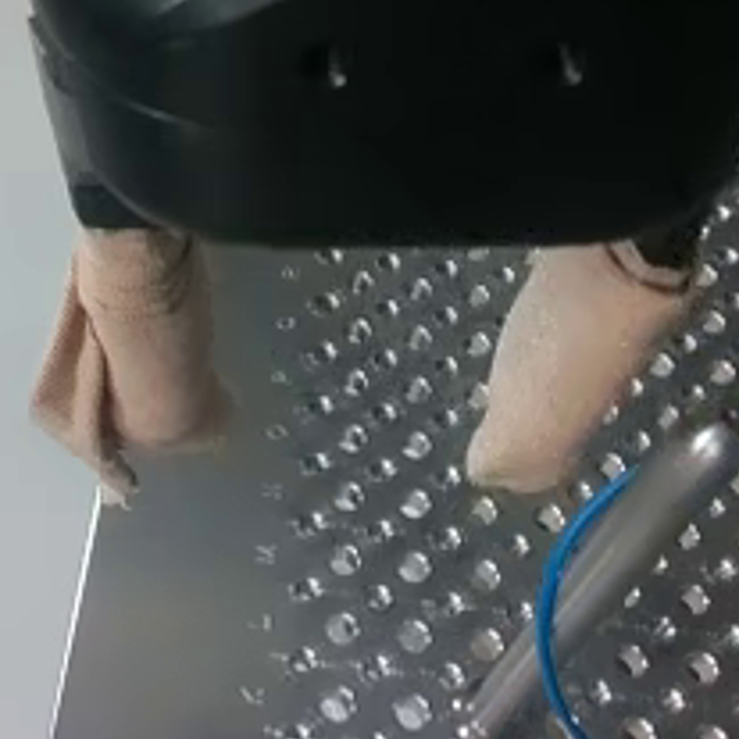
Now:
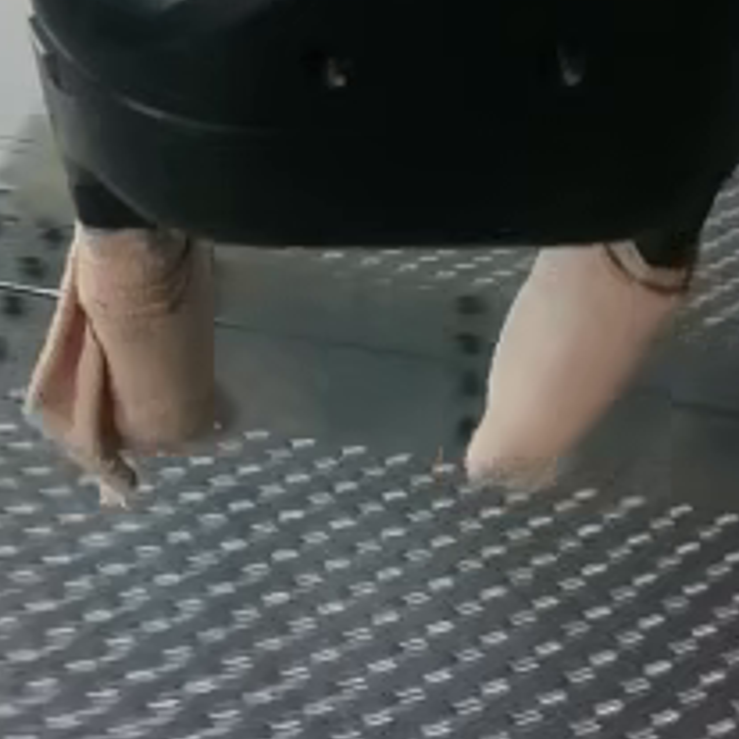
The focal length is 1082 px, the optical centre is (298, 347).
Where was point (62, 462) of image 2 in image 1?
out of view
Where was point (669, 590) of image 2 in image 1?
out of view
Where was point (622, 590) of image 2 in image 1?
out of view
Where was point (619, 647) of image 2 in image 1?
out of view
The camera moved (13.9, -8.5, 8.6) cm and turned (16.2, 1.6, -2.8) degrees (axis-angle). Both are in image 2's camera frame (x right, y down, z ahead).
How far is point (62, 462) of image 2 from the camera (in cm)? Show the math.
Same point in image 1: out of view, so can't triangulate
Estimated depth ≈ 42.8 cm
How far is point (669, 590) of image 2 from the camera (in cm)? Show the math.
Same point in image 1: out of view, so can't triangulate
Estimated depth ≈ 42.2 cm
